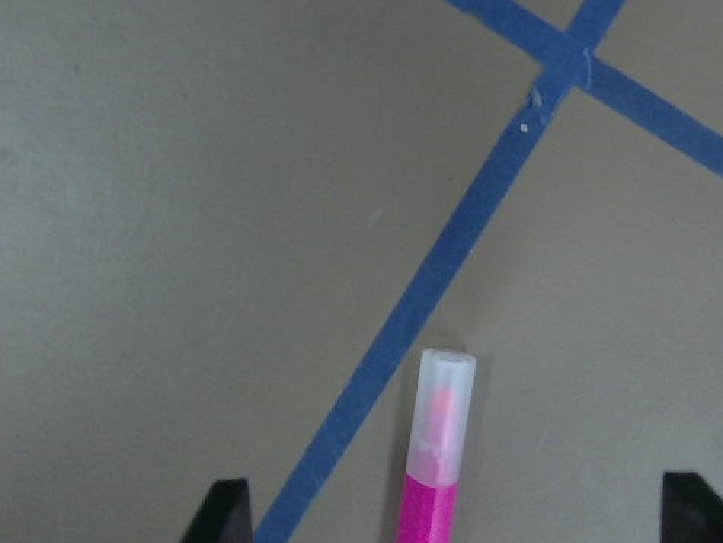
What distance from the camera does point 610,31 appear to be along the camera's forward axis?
18.2cm

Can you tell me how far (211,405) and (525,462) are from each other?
0.094 m

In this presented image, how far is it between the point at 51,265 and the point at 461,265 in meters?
0.117

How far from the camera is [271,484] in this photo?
0.667ft

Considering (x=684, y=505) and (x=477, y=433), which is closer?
(x=684, y=505)

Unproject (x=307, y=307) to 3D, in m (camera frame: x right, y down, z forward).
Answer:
(-0.015, 0.010, 0.196)

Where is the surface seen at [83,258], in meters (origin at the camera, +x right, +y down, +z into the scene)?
(-0.079, -0.004, 0.197)

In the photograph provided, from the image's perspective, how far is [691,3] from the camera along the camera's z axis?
180mm

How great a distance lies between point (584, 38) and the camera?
0.599 ft

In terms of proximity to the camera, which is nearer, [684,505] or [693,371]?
[684,505]

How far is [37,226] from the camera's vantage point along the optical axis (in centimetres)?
19.6

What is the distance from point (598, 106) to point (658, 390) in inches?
3.31

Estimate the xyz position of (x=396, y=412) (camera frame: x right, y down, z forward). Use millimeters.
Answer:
(10, 41, 199)

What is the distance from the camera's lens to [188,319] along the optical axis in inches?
7.79

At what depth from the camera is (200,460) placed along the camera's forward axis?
0.667 ft

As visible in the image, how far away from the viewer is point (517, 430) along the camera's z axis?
0.650 ft

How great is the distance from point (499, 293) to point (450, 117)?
52 mm

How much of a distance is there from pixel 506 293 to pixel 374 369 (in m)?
0.044

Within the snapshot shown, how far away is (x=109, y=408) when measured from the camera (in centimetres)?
20.2

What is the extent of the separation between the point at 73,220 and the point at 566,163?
14.0 centimetres
